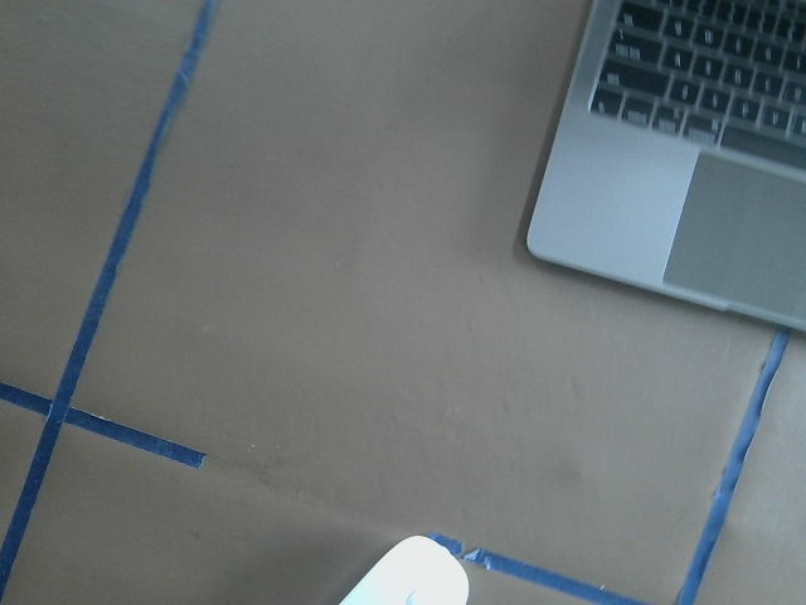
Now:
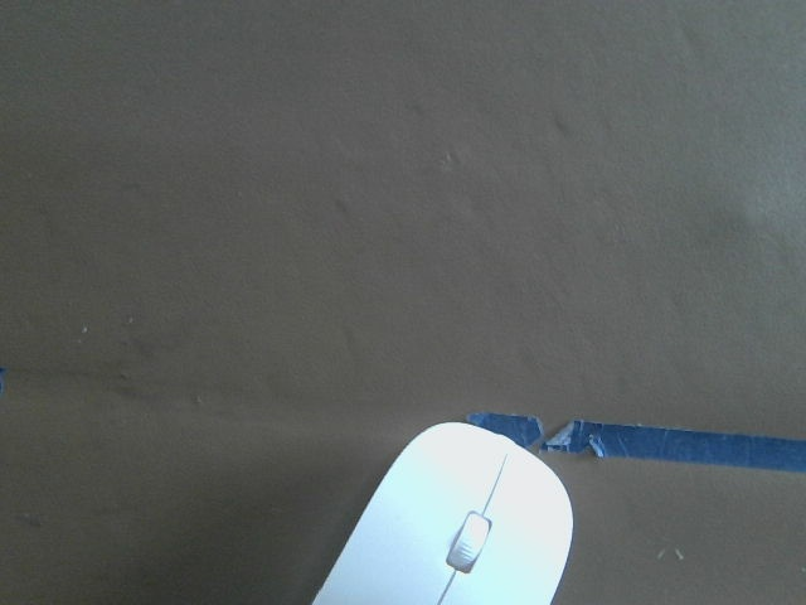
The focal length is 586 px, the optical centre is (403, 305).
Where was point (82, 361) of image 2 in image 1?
[247, 460]
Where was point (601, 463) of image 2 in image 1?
[488, 572]
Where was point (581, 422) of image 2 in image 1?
[483, 549]
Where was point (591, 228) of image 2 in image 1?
[508, 458]
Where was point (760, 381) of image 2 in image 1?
[571, 550]
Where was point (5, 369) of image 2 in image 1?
[207, 455]
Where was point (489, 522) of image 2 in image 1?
[427, 589]
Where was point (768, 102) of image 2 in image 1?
[603, 421]
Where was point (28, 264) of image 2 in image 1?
[234, 407]
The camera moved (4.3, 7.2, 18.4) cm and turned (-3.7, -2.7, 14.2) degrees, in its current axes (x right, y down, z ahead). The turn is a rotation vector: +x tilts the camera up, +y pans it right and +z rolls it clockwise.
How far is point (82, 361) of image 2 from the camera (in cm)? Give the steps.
Same point in image 1: (247, 460)
Lens distortion: small
With the camera's turn undone = (247, 460) rotated by (3.7, 2.7, -14.2) degrees = (315, 448)
Parallax in x = 315 - 82 = 233 px
Pixels from centre = 315 - 403 = -88 px
Depth = (focal length * move right - pixels from centre * move ahead) / parallax = (586 * 4.3 - (-88) * 18.4) / 233 = (2519.8 - (-1619.2)) / 233 = 4139 / 233 = 17.8 cm
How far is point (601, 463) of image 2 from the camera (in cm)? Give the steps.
Same point in image 1: (488, 572)
Lens distortion: small
With the camera's turn undone = (488, 572) rotated by (3.7, 2.7, -14.2) degrees = (571, 499)
Parallax in y = 499 - 463 = 36 px
Pixels from centre = 499 - 305 = 194 px
Depth = (focal length * move down - pixels from centre * move ahead) / parallax = (586 * 7.2 - 194 * 18.4) / 36 = (4219.2 - 3569.6) / 36 = 649.6 / 36 = 18.0 cm
